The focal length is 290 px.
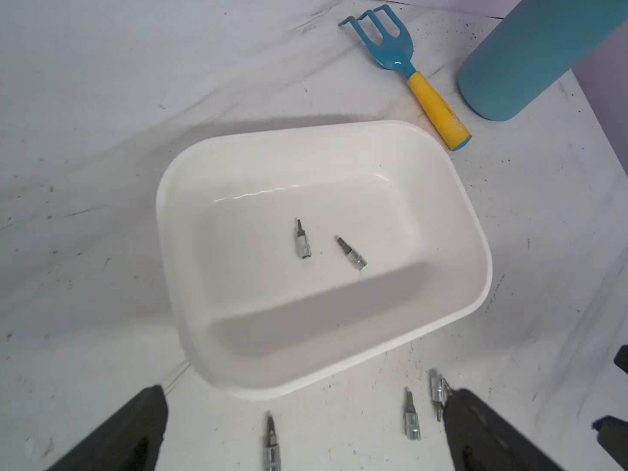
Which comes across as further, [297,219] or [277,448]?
[297,219]

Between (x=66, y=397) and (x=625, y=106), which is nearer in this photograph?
(x=66, y=397)

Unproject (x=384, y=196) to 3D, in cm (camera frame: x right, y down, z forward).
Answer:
(7.5, -3.9, 31.3)

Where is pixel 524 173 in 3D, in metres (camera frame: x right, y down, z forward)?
(0.284, -0.078, 0.399)

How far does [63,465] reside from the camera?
0.206ft

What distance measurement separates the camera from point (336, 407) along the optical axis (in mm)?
236

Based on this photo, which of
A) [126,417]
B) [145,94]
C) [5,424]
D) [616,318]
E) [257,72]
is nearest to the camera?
[126,417]

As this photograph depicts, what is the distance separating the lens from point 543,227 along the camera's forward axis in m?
0.376

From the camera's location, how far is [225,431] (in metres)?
0.208

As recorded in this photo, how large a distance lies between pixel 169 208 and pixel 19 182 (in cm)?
13.8

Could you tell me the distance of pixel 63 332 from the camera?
19.9 centimetres

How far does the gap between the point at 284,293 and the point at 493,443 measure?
0.190m

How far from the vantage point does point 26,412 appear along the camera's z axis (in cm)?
18.0

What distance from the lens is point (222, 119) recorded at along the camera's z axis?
0.288 metres

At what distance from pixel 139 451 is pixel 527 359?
1.176ft

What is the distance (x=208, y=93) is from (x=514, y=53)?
34.2cm

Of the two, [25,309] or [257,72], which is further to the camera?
[257,72]

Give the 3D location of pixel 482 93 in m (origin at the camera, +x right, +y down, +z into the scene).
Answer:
(0.217, -0.171, 0.381)

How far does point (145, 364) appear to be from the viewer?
0.206 metres

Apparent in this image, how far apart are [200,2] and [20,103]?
7.92 inches

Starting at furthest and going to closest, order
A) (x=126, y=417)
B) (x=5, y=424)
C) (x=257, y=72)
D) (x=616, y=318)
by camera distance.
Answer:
1. (x=616, y=318)
2. (x=257, y=72)
3. (x=5, y=424)
4. (x=126, y=417)

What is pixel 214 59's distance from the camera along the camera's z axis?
30.7 centimetres

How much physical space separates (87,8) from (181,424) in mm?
364
